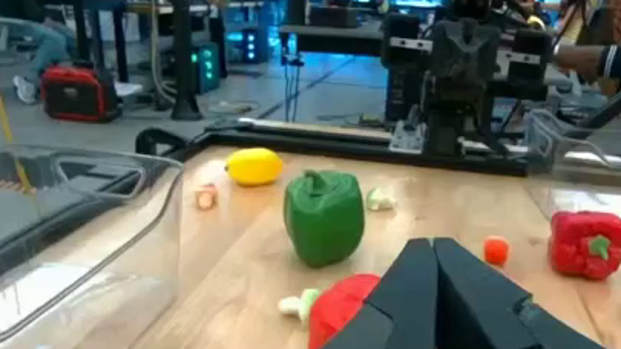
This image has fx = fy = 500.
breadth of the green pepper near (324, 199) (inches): 2.8
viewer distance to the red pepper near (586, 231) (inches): 18.4
